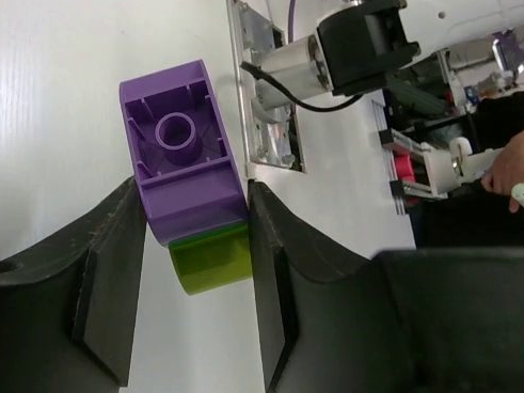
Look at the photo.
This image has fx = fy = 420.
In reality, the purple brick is 1.2 inches wide.
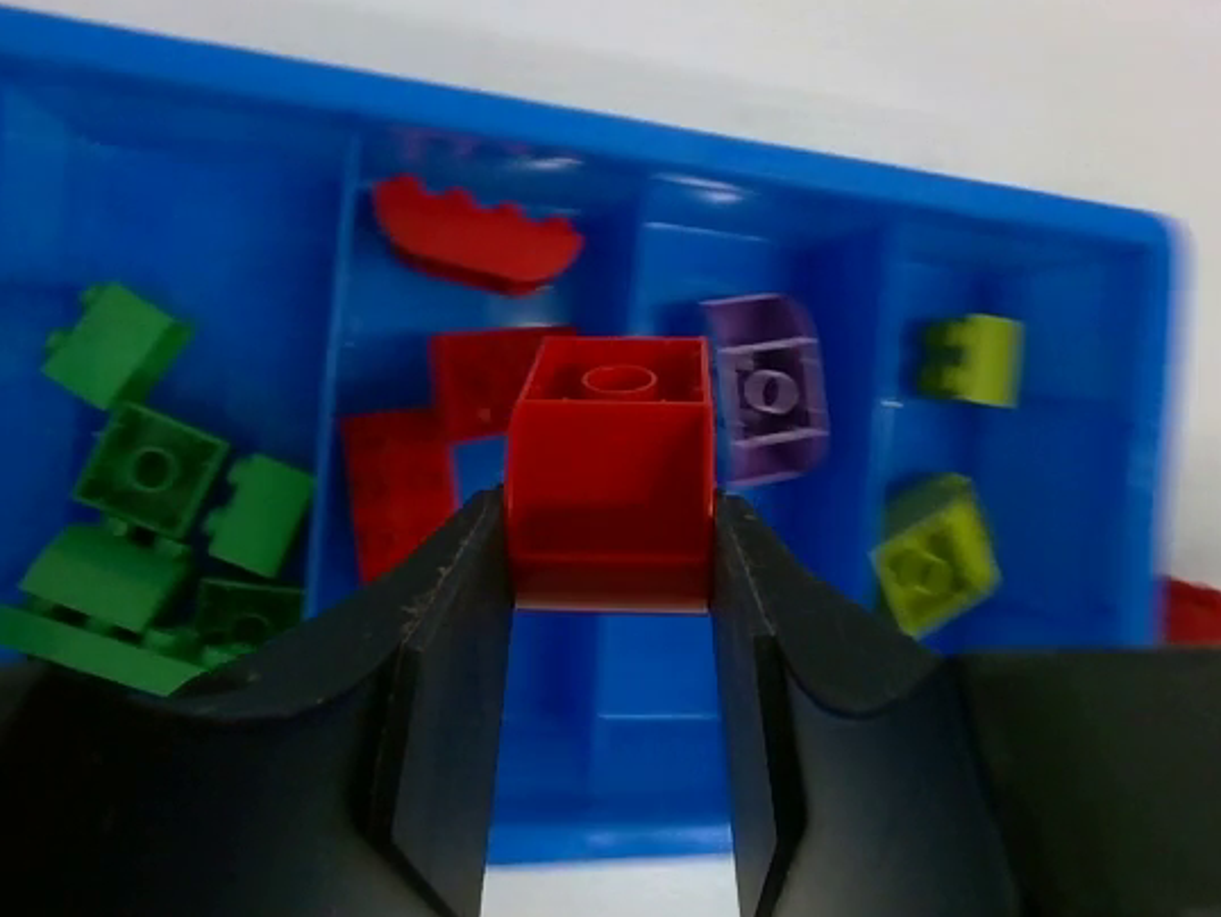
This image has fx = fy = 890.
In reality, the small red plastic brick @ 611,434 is 1.3 inches wide.
